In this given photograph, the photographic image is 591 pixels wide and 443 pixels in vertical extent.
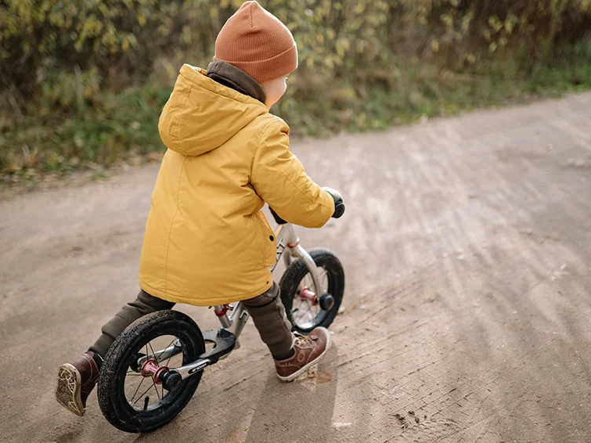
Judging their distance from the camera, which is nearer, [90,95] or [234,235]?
[234,235]

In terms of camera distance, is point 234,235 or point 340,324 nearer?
point 234,235

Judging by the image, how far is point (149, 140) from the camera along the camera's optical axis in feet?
21.2

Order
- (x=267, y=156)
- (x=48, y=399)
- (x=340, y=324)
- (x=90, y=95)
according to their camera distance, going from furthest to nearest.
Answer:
(x=90, y=95)
(x=340, y=324)
(x=48, y=399)
(x=267, y=156)

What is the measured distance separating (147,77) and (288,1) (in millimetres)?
2203

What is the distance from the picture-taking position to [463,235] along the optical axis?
13.9 feet

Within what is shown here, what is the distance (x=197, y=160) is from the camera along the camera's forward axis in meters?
2.23

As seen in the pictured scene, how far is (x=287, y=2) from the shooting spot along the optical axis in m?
7.19

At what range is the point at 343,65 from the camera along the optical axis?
8242mm

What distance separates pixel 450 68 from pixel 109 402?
26.8ft

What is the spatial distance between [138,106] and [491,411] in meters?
5.79

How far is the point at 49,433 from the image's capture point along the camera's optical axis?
242cm

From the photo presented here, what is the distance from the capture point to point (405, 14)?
874 centimetres

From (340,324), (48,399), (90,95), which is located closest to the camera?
(48,399)

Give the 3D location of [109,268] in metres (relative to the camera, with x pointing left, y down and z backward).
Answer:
(1.34, 0.34, -3.95)

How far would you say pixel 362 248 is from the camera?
4.16m

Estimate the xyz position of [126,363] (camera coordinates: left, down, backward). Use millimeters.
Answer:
(684, 575, -2211)

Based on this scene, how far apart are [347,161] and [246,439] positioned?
4023mm

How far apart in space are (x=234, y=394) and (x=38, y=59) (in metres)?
5.95

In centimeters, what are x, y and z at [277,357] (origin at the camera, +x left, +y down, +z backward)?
(9, 66, -267)

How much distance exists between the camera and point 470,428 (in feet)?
7.71

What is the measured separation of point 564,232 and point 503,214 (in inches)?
21.5

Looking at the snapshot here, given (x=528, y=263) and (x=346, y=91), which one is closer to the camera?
(x=528, y=263)
